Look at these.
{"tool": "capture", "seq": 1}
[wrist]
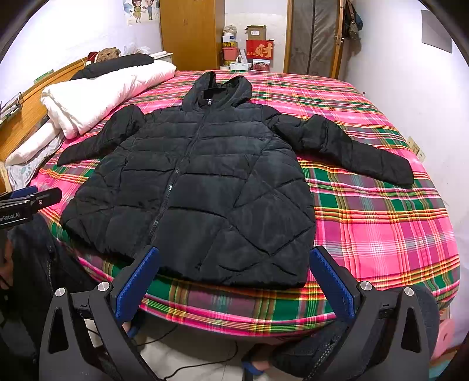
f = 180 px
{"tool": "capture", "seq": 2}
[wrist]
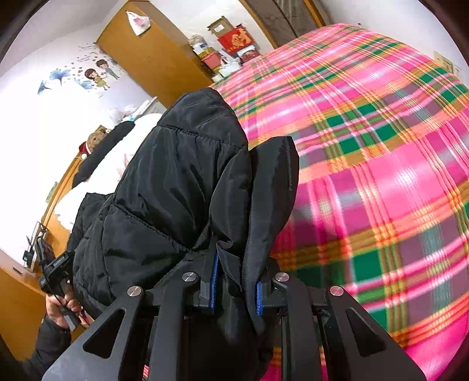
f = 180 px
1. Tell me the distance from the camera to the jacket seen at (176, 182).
10.8 centimeters.
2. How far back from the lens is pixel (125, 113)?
150.8 centimeters.
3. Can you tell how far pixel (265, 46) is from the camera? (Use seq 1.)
189.8 centimeters.
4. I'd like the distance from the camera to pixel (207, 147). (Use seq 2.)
11.0 centimeters.
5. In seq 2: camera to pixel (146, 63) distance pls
163.9 centimeters.
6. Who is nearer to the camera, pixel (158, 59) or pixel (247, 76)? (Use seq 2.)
Pixel (247, 76).
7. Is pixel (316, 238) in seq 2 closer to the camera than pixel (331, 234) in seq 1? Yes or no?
Yes.
